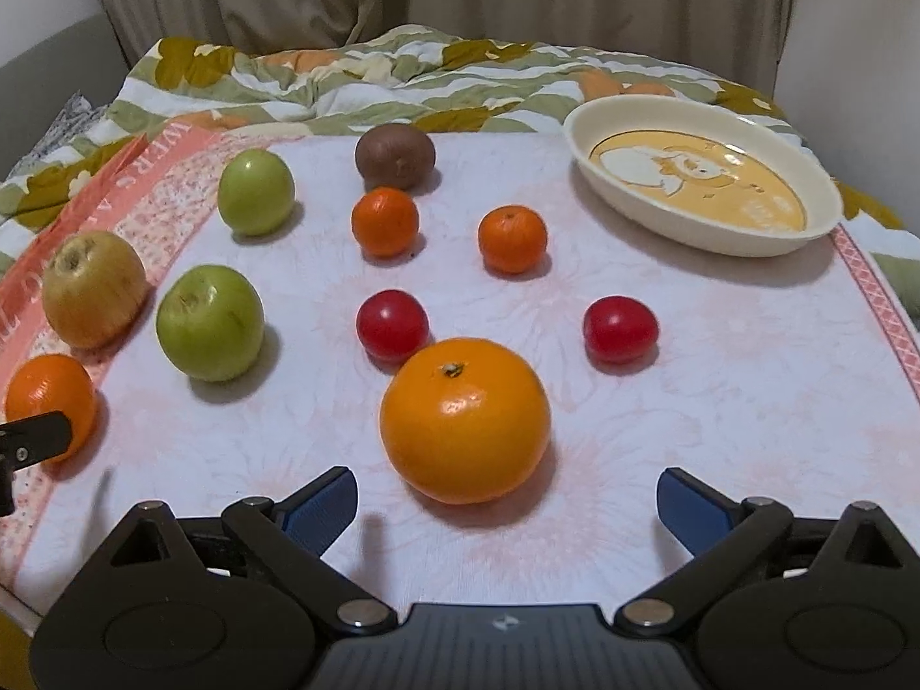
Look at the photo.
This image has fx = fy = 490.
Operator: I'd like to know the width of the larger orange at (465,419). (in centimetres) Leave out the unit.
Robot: 5.6
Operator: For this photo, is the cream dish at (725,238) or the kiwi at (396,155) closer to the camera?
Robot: cream dish
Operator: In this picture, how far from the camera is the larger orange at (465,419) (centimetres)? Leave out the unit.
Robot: 14.7
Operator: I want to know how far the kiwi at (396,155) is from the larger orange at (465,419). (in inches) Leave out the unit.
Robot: 8.1
